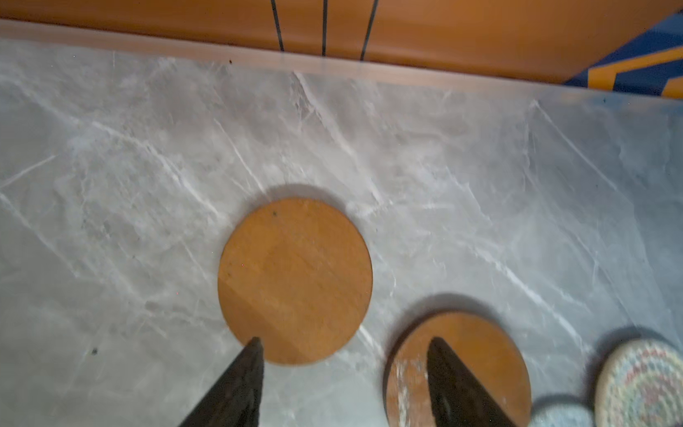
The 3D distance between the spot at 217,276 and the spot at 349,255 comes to 0.094 m.
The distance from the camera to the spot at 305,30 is 0.219 m.
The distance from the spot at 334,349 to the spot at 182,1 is 0.261 m.
